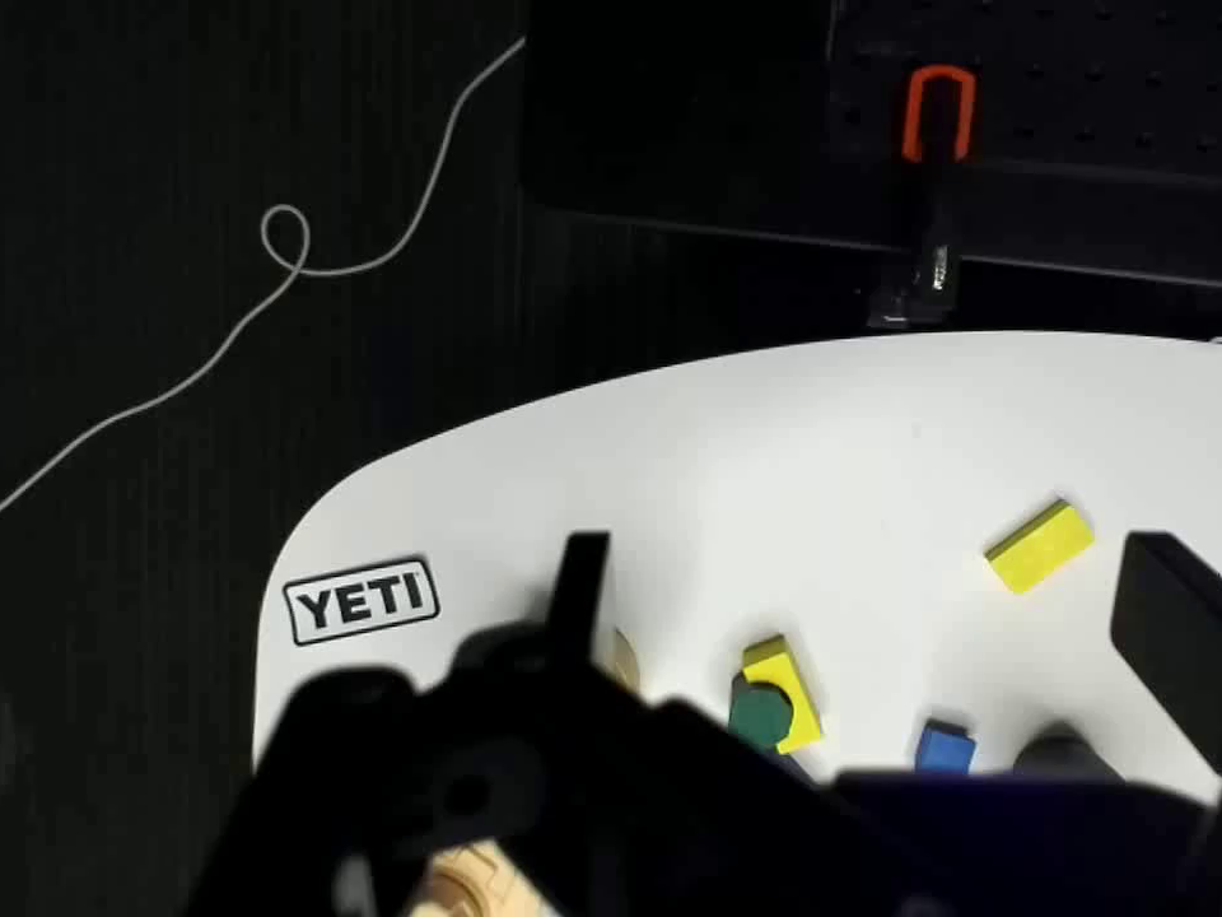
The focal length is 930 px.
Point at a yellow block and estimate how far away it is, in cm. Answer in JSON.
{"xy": [1040, 547], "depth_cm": 57.7}
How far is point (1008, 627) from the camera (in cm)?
59.6
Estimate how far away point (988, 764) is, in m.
0.608
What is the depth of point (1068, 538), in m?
0.575
